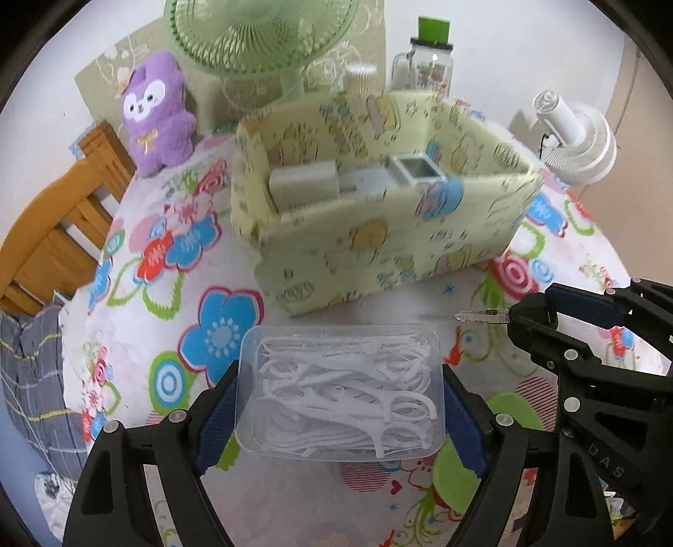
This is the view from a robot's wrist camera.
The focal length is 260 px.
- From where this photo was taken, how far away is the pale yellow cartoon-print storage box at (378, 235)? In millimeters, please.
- 126 mm.
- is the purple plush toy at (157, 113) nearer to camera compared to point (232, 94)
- Yes.
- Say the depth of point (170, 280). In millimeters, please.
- 221 mm.
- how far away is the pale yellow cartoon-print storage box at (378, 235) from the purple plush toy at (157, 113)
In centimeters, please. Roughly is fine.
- 41 cm.
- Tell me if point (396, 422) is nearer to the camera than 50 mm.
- No.
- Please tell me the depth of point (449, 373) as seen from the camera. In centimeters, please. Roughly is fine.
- 10 cm.
